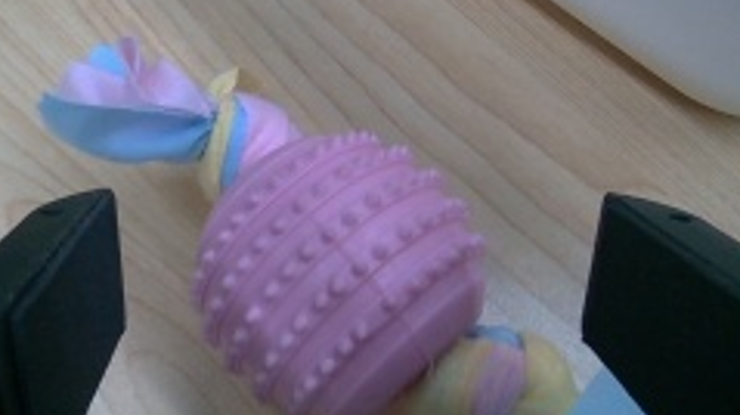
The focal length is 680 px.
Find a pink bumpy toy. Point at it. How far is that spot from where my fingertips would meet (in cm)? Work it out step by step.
Where the fingertips would meet: at (352, 249), depth ≈ 11.2 cm
Pink bumpy toy: at (339, 289), depth ≈ 10.8 cm
Ahead = object depth - fingertip depth = 10.8 - 11.2 = -0.4 cm
Right of the fingertips ≈ -0.2 cm
Down from the fingertips ≈ 0.6 cm
Total distance = √(ahead² + right² + down²) = √((-0.4)² + (-0.2)² + 0.6²) = 0.7 cm
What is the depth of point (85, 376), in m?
0.082
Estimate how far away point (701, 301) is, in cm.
7.5
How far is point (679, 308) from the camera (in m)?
0.079
